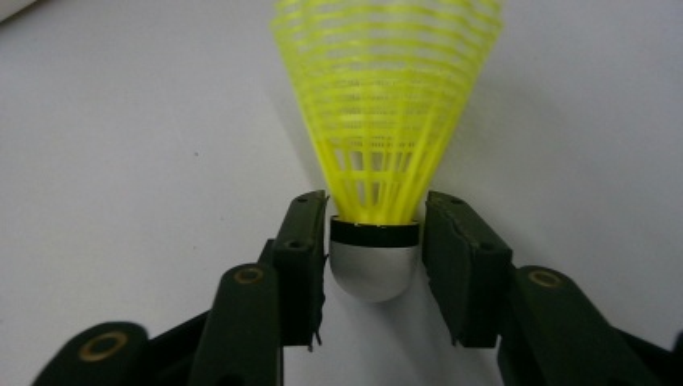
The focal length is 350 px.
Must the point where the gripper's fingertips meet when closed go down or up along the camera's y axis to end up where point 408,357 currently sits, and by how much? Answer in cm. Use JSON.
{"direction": "down", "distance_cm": 4.4}

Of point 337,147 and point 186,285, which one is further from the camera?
point 186,285

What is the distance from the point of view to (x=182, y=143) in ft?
0.476

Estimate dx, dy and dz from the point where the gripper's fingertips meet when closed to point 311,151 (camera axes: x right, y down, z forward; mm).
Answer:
(-20, -22, 20)

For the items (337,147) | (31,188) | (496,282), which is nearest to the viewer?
(496,282)

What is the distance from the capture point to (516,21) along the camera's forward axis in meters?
0.131

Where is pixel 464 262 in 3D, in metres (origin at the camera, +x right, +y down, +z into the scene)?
(0.025, 0.014, 0.070)

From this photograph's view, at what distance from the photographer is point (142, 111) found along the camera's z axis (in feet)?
0.504

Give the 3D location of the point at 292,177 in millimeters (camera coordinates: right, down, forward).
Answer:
(-18, -6, 131)

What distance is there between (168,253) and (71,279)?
4.3 cm

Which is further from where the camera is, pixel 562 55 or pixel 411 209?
pixel 562 55

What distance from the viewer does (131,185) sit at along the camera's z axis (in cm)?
14.4

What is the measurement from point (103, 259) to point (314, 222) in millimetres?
106

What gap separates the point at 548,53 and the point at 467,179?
5.6 cm

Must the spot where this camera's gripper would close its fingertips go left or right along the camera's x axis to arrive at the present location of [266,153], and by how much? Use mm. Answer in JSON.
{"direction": "left", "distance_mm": 38}

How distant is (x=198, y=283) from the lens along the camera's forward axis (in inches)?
4.99

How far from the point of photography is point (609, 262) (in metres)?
0.104

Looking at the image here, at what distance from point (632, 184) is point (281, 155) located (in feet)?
0.387

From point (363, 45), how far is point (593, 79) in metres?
0.091

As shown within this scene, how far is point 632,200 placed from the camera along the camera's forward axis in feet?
0.353

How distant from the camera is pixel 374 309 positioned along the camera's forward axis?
4.45 inches

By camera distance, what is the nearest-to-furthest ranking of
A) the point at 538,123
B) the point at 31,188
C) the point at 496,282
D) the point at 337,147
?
1. the point at 496,282
2. the point at 337,147
3. the point at 538,123
4. the point at 31,188

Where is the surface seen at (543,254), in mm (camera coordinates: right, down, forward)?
(63, 19, 108)

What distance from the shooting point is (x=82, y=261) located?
0.139 m

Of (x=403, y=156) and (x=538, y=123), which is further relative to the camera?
(x=538, y=123)

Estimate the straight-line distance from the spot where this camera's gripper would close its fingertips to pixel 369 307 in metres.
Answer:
0.031

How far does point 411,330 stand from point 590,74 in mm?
107
